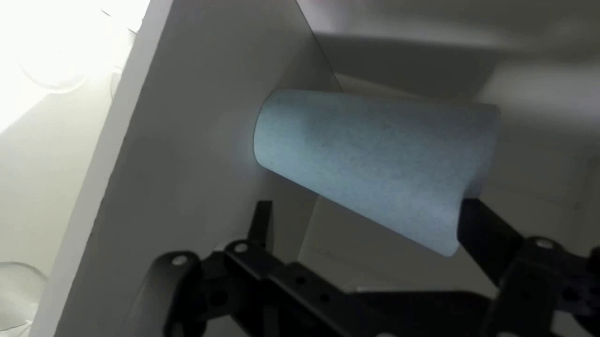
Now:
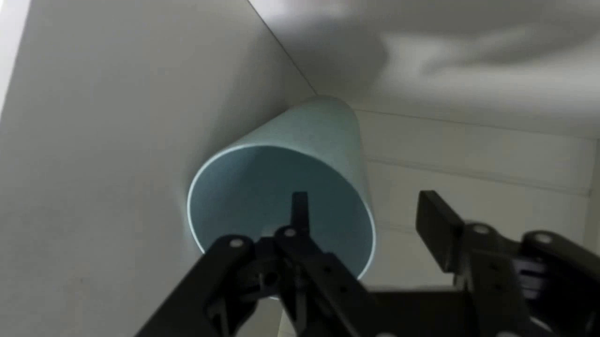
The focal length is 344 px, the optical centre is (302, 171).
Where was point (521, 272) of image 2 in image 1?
on the gripper
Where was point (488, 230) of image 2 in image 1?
on the gripper
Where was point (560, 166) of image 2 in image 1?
[554, 181]
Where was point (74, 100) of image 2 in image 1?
[181, 72]
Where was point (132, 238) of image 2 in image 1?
[197, 182]
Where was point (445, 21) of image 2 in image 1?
[459, 41]
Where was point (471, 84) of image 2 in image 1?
[479, 97]
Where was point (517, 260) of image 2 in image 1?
on the gripper
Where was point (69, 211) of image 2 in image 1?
[165, 151]
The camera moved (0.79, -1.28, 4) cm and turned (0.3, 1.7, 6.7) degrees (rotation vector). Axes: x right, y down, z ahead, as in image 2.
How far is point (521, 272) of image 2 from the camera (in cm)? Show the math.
Match in image 1: it moves with the camera, so can't triangulate
Estimated depth ≈ 11.4 cm
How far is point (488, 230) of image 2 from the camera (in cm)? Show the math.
Match in image 1: it moves with the camera, so can't triangulate
Estimated depth ≈ 12.4 cm
